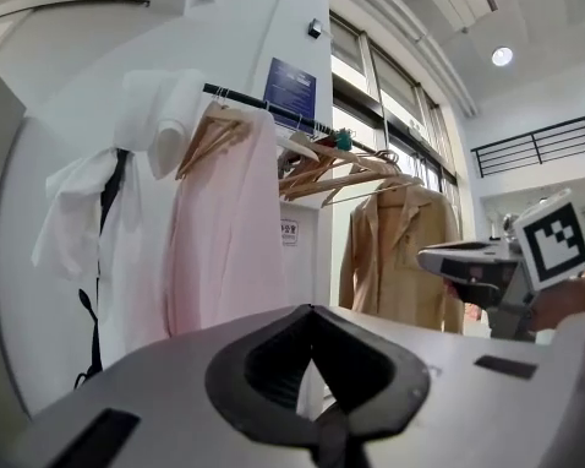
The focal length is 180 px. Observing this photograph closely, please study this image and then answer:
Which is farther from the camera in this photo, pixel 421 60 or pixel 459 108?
pixel 459 108

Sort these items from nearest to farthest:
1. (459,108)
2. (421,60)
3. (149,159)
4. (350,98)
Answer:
(149,159) → (350,98) → (421,60) → (459,108)

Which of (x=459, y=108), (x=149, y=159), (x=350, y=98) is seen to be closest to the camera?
(x=149, y=159)

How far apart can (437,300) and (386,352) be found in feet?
2.388

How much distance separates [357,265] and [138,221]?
33.82 inches

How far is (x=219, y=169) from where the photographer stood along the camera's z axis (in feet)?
1.062

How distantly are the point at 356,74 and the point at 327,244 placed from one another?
2.496 m

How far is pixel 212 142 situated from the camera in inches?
12.75

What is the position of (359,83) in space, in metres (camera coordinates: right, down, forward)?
(0.840, -1.950, 1.853)

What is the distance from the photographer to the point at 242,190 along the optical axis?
224mm

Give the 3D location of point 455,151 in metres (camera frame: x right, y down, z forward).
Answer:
(3.803, -1.872, 3.096)

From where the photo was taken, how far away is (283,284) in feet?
0.772

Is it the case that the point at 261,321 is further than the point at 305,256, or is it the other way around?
the point at 305,256

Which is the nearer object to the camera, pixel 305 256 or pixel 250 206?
pixel 250 206

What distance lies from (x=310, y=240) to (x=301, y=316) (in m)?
0.808

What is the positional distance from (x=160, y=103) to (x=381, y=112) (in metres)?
2.292

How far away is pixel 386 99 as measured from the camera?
201.2 centimetres

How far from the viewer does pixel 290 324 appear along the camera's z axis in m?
0.089

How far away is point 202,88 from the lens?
1.226ft

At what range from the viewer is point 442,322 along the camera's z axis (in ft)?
1.791

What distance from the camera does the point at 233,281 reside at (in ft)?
0.655

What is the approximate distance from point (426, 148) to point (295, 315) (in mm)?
3340

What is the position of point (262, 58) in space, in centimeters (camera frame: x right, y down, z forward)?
(-19.8, -99.7, 79.0)
